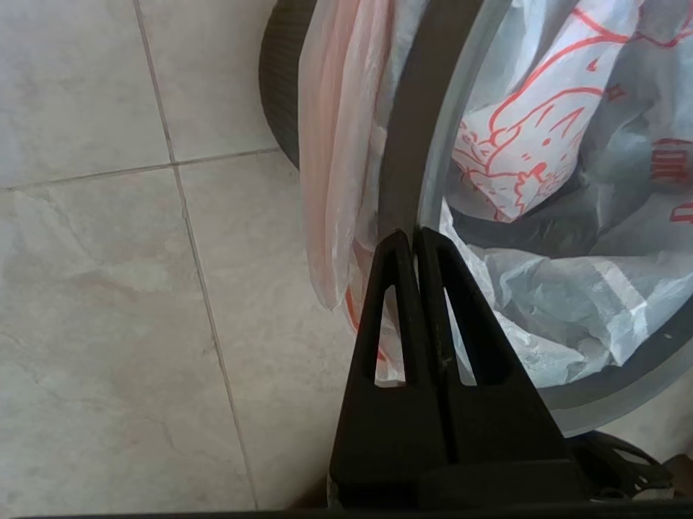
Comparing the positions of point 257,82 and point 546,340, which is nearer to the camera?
point 546,340

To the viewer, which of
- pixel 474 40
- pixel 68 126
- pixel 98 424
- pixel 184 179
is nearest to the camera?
pixel 474 40

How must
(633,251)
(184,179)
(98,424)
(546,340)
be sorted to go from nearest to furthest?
1. (546,340)
2. (633,251)
3. (184,179)
4. (98,424)

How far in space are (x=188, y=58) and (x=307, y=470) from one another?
48.1 cm

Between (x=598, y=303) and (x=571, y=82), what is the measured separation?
4.12 inches

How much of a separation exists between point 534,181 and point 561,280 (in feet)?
0.168

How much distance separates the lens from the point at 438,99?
4.51 inches

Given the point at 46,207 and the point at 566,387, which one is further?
the point at 46,207

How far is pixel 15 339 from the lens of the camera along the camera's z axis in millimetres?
393

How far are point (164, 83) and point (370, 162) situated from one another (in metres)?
0.278

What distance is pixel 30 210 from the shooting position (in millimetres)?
356

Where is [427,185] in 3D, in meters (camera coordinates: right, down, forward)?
(0.021, -0.019, 0.121)

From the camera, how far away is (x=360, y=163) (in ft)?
0.452

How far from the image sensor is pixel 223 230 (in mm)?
418

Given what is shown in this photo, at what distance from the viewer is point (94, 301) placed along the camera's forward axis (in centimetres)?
40.3

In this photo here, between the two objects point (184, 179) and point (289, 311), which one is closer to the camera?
point (184, 179)

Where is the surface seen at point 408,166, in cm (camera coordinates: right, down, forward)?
(1.6, -2.4, 12.3)

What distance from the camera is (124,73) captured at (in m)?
0.342

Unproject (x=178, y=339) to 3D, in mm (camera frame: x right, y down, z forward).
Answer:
(-157, 75, 448)

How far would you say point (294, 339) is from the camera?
0.499 m

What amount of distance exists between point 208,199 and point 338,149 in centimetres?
28.7

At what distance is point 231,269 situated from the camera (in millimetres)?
437

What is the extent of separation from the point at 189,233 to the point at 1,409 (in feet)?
0.715
